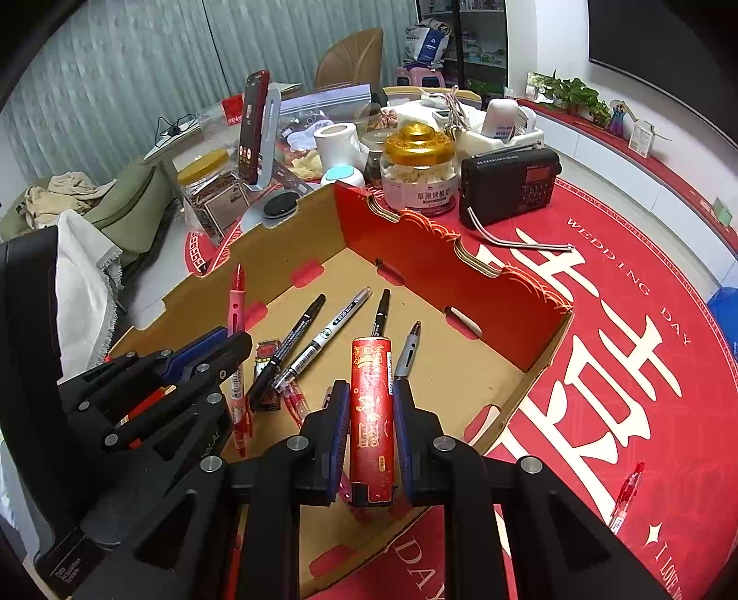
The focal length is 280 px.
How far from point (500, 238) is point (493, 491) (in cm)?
31.1

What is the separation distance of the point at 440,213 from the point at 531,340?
22.5cm

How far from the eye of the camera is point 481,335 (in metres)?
0.232

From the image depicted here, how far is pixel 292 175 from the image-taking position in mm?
418

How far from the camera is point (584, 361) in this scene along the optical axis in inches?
8.16

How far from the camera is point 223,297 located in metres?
0.252

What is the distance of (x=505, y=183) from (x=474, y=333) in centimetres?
18.8

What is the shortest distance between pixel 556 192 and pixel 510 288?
1.114 ft

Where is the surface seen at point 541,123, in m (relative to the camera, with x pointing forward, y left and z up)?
(1.193, -1.026, 1.160)

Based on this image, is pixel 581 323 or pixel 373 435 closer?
pixel 373 435

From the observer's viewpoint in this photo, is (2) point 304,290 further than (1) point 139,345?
Yes

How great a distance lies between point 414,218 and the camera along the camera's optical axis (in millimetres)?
209

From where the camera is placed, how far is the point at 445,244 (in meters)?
0.200

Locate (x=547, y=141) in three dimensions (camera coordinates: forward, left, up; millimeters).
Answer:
(1246, -1074, 1063)

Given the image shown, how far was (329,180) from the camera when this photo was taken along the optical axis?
1.151ft

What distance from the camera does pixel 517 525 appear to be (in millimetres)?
51
